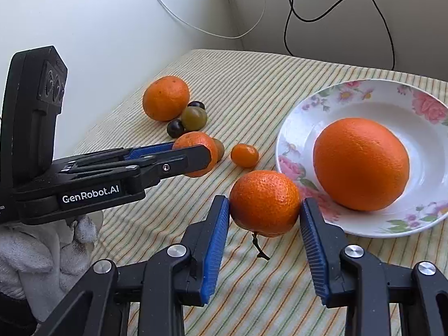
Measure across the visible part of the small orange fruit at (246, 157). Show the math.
Physical size ≈ 3.0 cm
Opposite edges: (231, 149), (258, 163)
Apparent size = √((258 − 231)² + (163 − 149)²) = 30 px
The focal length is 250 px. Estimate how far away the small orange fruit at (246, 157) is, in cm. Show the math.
Depth = focal length × physical size / apparent size = 250 × 3.0 / 30 = 25.0 cm
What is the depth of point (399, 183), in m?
0.144
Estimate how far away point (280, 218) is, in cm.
11.3
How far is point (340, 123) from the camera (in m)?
0.174
